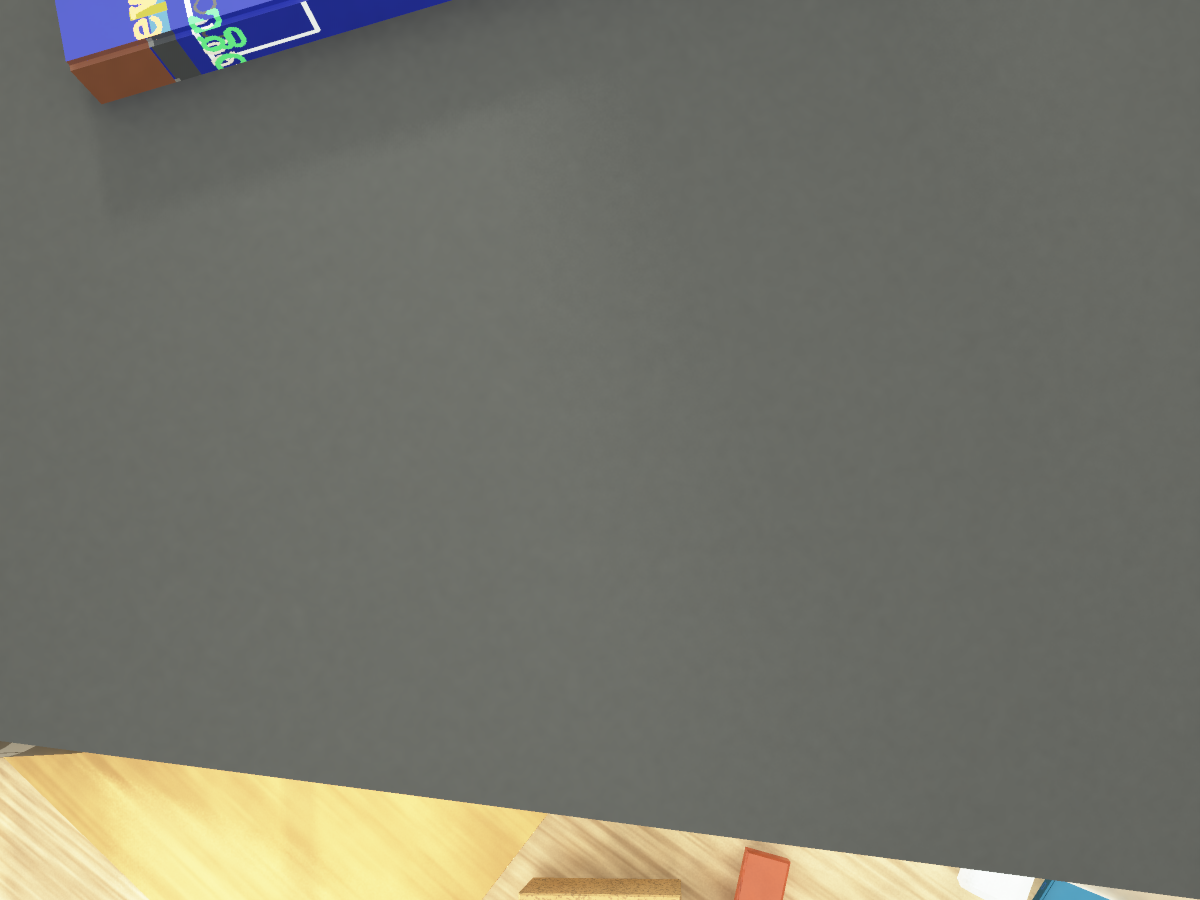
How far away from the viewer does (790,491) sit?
15.0 centimetres

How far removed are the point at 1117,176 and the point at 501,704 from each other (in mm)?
116

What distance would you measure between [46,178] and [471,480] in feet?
0.280

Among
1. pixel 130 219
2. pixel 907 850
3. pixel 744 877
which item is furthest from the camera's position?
pixel 744 877

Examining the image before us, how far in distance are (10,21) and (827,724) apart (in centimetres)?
17.0

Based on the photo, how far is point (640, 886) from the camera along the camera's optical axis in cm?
49.1

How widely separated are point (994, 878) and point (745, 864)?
10.9cm

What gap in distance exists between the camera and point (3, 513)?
6.18 inches

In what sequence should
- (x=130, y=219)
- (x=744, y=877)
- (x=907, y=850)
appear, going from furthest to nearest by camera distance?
(x=744, y=877)
(x=130, y=219)
(x=907, y=850)

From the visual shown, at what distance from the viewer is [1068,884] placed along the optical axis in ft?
1.621

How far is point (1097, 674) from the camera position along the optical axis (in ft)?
0.462

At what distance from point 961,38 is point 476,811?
0.449m

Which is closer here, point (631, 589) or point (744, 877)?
point (631, 589)

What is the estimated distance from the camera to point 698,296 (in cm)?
15.8

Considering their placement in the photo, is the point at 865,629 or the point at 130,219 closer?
the point at 865,629

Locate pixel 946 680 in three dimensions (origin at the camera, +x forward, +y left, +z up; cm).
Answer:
(14.2, -4.6, -3.0)

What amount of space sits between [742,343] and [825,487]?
0.078 feet

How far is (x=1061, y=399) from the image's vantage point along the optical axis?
15.0 centimetres

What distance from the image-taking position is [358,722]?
14.6cm

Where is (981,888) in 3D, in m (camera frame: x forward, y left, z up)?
(0.475, -0.168, -0.193)

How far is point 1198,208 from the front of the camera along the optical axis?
15.5 cm

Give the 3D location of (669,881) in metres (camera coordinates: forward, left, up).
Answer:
(0.507, -0.033, -0.203)
